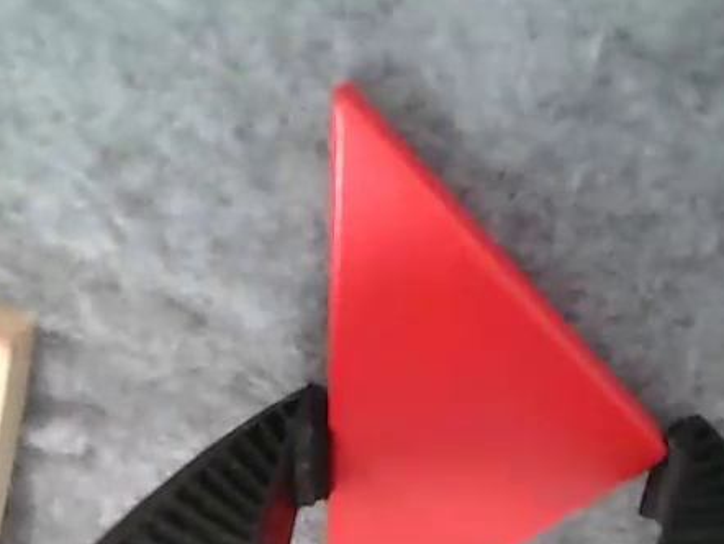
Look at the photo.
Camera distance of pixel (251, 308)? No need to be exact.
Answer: 109 millimetres
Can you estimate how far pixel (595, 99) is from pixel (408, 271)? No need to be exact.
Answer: 32 millimetres
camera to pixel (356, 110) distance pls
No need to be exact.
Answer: 91 millimetres
